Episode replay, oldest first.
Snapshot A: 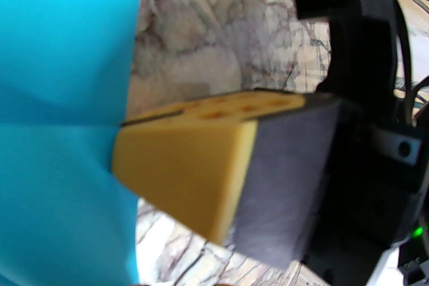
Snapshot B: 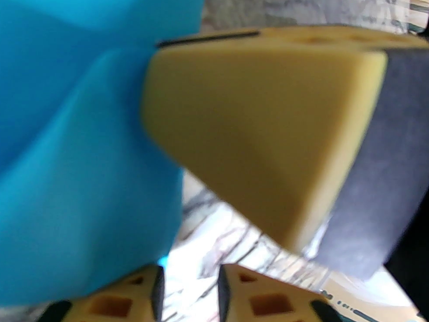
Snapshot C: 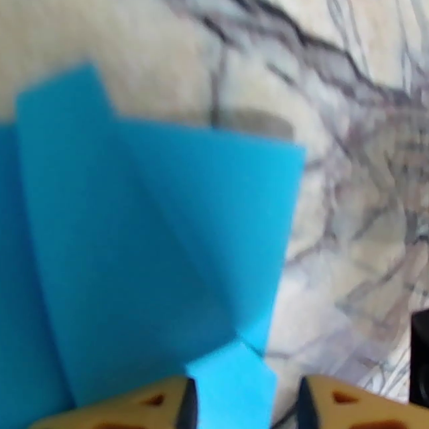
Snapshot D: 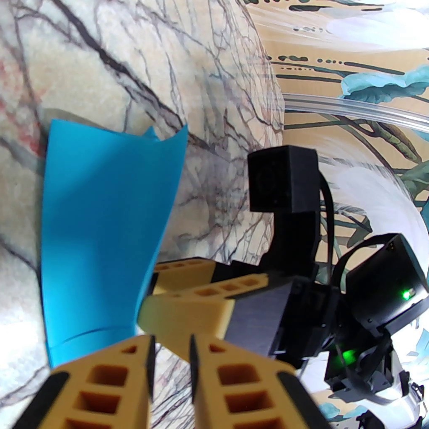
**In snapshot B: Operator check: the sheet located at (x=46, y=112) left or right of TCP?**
left

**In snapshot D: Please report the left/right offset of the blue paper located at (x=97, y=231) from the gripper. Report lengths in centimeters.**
2.8 left

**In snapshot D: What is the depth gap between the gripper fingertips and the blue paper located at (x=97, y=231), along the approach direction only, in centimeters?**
4.9

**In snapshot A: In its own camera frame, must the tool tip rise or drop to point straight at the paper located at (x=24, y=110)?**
up

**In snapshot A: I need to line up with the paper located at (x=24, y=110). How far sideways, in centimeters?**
3.6 left

